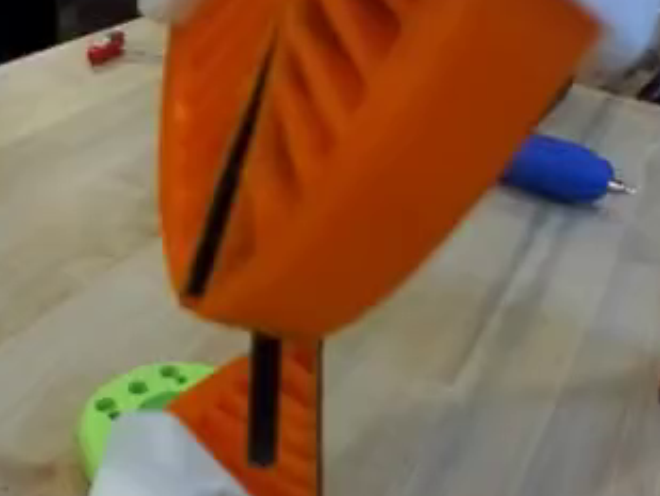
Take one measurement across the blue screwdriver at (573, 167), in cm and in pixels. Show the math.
Actual span ≈ 4.5 cm
Edge pixels: (564, 201), (580, 145)
Apparent span = √((580 − 564)² + (201 − 145)²) = 58 px
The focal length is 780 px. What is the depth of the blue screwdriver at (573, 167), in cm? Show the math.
Distance = focal length × actual span / apparent span = 780 × 4.5 / 58 = 60.5 cm
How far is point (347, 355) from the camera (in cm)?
45.9
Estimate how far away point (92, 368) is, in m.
0.428
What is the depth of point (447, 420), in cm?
42.3
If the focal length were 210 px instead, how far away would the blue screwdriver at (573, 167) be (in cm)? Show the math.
Distance = focal length × actual span / apparent span = 210 × 4.5 / 58 = 16.3 cm
